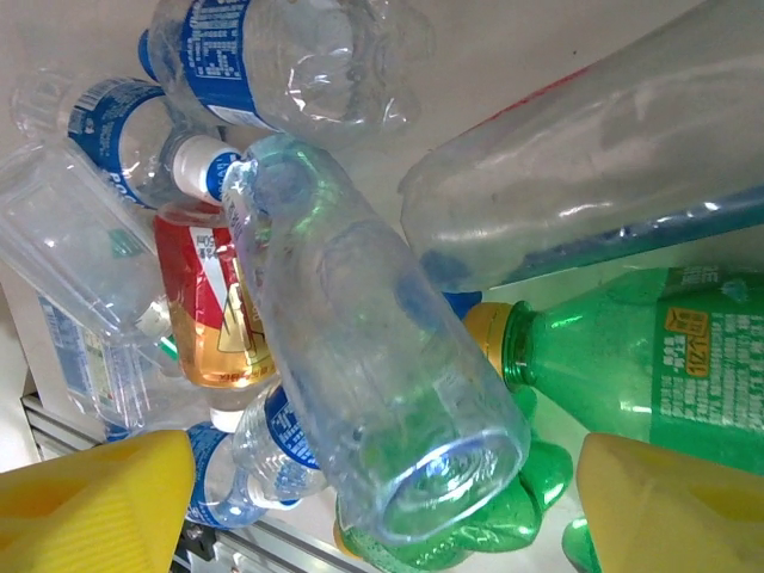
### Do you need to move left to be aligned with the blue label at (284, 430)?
Yes

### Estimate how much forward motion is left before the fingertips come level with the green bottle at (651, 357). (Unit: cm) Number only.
2.6

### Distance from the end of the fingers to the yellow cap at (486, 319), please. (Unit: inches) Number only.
3.0

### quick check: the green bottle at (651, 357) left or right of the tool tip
right

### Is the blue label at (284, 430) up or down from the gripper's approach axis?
down

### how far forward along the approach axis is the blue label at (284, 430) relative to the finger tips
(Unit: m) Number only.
0.090

